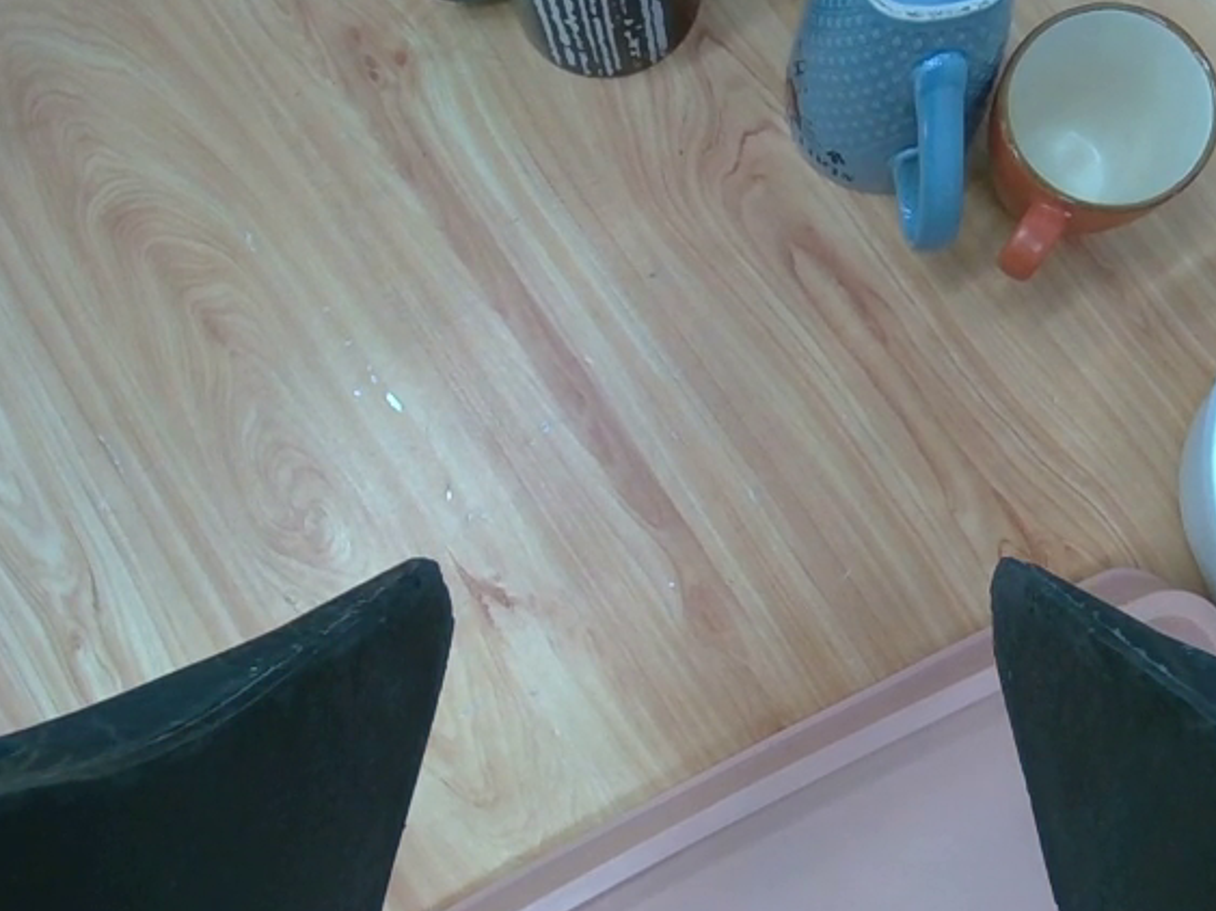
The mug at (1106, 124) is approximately 7.0cm in width.
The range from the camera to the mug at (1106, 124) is 27.5cm.
